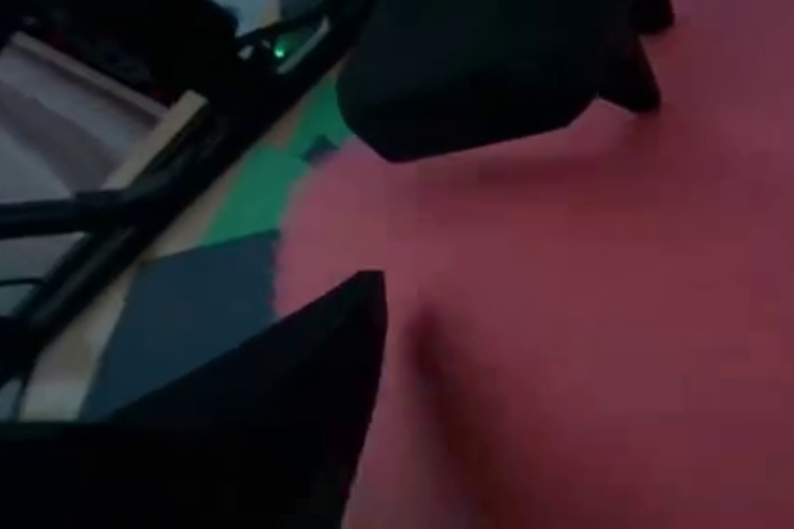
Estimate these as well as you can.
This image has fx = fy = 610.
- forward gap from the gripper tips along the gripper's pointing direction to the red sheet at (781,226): 60 millimeters
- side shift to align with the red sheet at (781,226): 74 millimeters right
